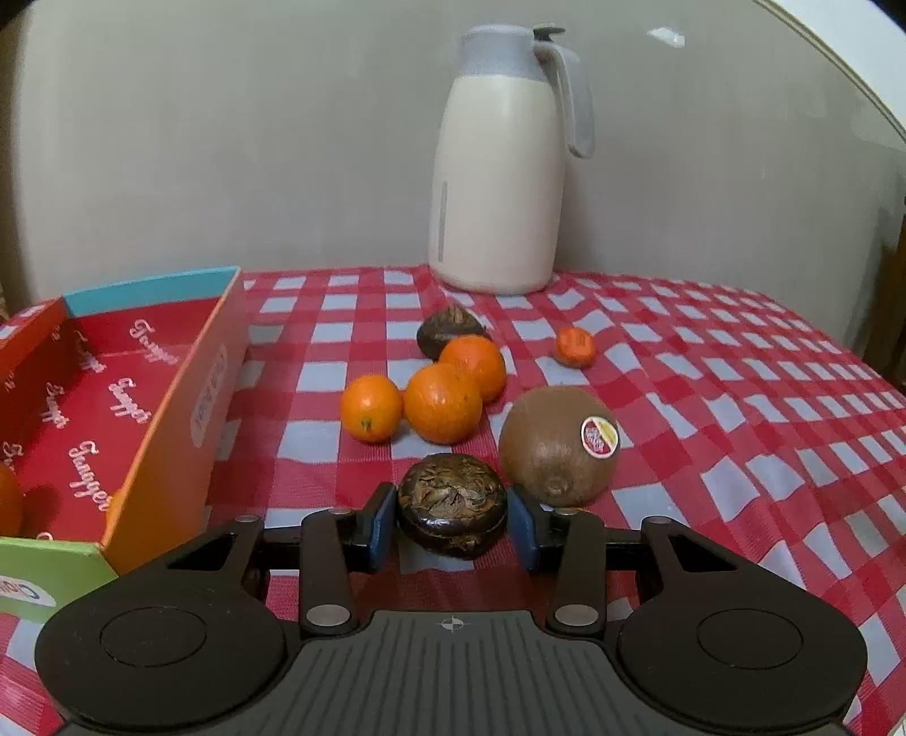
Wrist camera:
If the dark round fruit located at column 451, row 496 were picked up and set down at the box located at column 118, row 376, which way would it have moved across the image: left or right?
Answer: left
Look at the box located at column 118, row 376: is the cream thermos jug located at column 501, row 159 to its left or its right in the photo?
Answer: right
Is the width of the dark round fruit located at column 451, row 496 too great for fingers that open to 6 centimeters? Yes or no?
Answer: no
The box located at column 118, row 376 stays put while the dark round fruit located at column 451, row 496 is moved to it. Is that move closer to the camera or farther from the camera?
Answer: farther
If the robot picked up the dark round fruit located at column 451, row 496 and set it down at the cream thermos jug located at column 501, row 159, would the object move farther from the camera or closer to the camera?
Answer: farther
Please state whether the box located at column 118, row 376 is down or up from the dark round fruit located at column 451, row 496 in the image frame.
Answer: up
